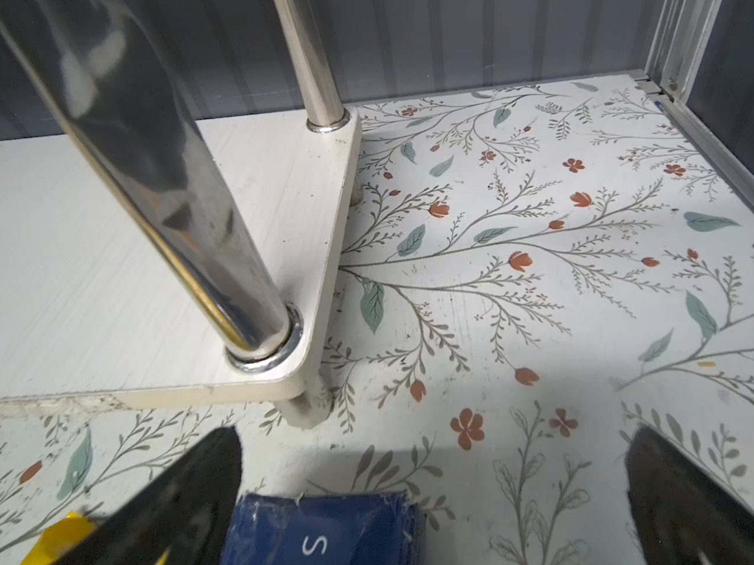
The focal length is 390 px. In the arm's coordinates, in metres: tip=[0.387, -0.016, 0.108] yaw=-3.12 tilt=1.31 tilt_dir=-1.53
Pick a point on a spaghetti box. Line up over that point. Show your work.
Spaghetti box: pixel (349, 538)
Where the gripper would land: (446, 551)
Gap right in the image ≈ -0.032 m
Gap up in the image ≈ -0.002 m
Image right, in the arm's axes = (cos(yaw), sin(yaw)) = (cos(-3.12), sin(-3.12)) = (-1.000, -0.022)
Image up, in the arm's axes = (-sin(yaw), cos(yaw)) = (0.022, -1.000)
Move = gap right * image right + gap up * image up = -0.032 * (-1.000, -0.022) + (-0.002) * (0.022, -1.000) = (0.032, 0.003) m
Goal = tip + move = (0.387, -0.016) + (0.032, 0.003) = (0.419, -0.013) m
Length of the move = sqrt(0.032^2 + 0.003^2) = 0.032 m
Lined up already (within 0.02 m)? 0.032 >= 0.02, so no
